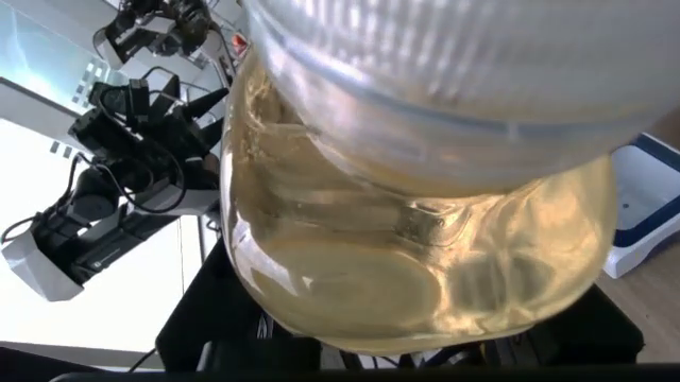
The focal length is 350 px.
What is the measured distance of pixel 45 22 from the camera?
2.69 meters

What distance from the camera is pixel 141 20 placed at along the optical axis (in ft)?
4.35

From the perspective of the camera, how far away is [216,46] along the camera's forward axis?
1.70 meters

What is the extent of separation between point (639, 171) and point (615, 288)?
0.12m

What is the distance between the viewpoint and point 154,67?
3039mm

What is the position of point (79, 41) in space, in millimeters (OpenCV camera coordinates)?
(-2160, -1217, 2851)

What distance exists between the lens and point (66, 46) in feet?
9.14

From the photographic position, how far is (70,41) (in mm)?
2833

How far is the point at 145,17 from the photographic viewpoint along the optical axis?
1.33 metres

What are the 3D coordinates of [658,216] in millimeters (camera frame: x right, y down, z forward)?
(274, 25, 298)

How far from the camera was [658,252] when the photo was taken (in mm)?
329

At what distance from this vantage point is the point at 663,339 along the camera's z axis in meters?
0.30

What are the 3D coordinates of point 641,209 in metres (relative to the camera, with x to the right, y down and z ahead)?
(0.266, 0.019, 0.305)
